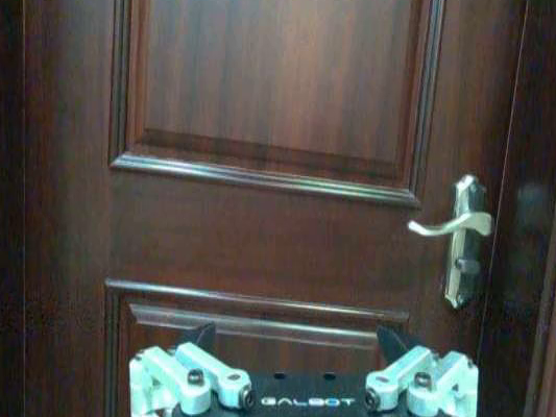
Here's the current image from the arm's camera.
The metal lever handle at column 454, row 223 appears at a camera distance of 44.5 centimetres.
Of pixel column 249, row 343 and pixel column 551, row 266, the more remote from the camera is pixel column 249, row 343.
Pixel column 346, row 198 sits 47.3 centimetres from the camera.
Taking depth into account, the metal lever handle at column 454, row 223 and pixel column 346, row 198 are 14.1 centimetres apart.
